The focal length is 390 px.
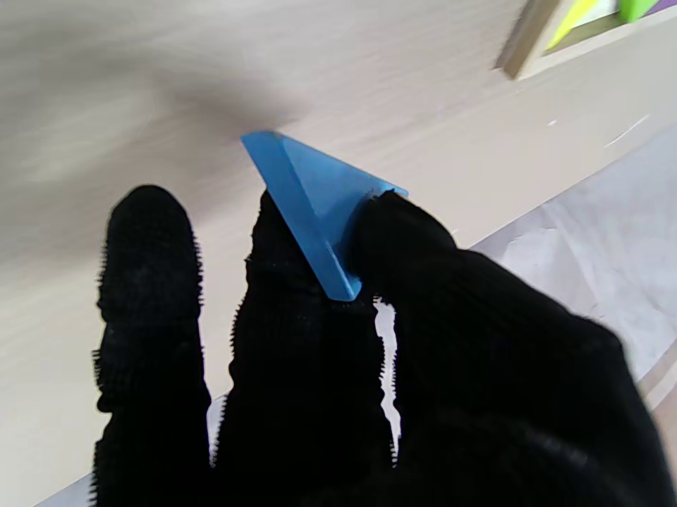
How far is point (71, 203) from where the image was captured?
11.0 centimetres

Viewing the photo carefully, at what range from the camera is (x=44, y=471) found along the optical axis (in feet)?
0.858

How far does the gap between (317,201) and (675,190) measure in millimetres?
943

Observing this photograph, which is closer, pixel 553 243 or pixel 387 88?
pixel 387 88

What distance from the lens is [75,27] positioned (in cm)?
7.8

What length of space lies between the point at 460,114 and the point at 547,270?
0.475m

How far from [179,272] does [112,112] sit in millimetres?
51

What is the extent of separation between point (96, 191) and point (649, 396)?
0.645 meters

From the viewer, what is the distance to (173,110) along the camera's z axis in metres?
0.105

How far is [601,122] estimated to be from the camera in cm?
37.1

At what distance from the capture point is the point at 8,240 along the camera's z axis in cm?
10.7

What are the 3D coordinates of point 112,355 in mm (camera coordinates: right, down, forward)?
(-45, 20, 76)

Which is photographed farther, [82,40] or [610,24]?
[610,24]

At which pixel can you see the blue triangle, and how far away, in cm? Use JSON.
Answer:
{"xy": [309, 200], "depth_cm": 8.7}

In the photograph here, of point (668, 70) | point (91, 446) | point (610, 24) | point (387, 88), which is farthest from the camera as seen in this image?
point (668, 70)

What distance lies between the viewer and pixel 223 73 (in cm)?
10.5

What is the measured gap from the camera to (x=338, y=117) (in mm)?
146

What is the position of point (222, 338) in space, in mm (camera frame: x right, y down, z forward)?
(-77, 56, 255)
